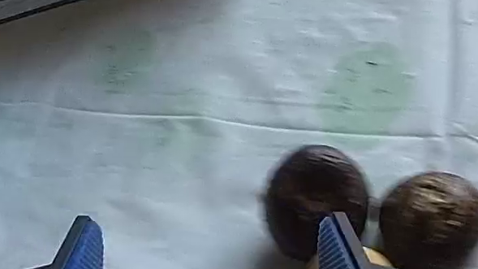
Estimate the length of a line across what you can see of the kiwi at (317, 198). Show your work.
True size ~ 3.8 cm
Endpoints: (266, 220), (363, 179)
Size in pixels = sqrt((363 - 266)**2 + (220 - 179)**2) = 105 px
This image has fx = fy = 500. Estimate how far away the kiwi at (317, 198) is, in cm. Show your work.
Distance from the camera = focal length * true size / size in pixels = 500 * 3.8 / 105 = 18.1 cm
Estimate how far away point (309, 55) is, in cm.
26.6
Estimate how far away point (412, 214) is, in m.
0.154
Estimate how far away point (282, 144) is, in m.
0.224
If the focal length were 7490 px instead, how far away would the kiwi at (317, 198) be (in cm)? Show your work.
Distance from the camera = focal length * true size / size in pixels = 7490 * 3.8 / 105 = 271.1 cm
